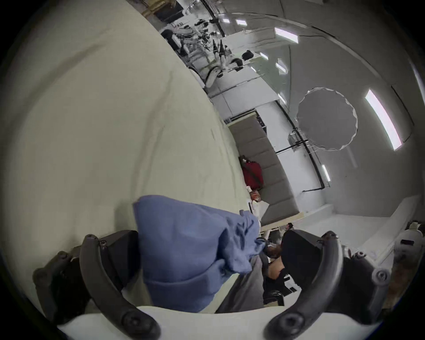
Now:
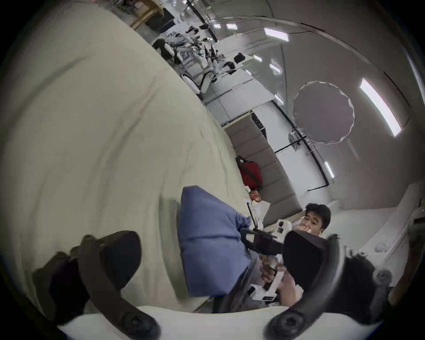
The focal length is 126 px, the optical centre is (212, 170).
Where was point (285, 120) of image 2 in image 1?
[286, 120]
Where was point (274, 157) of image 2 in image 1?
[276, 159]
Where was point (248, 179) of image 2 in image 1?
[250, 179]
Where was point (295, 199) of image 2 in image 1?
[293, 201]
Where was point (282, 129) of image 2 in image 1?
[282, 129]
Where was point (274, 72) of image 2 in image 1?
[279, 71]
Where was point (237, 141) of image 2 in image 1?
[240, 140]
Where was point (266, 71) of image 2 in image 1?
[271, 70]
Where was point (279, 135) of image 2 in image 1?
[280, 135]
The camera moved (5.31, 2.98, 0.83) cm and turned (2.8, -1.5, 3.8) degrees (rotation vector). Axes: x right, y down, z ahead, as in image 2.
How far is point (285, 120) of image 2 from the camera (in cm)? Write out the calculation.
In image 1: (286, 120)
Lens distortion: too large to triangulate
Depth: about 636.8 cm
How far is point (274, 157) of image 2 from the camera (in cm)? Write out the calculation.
In image 1: (276, 159)
Lens distortion: too large to triangulate
Depth: about 103.2 cm
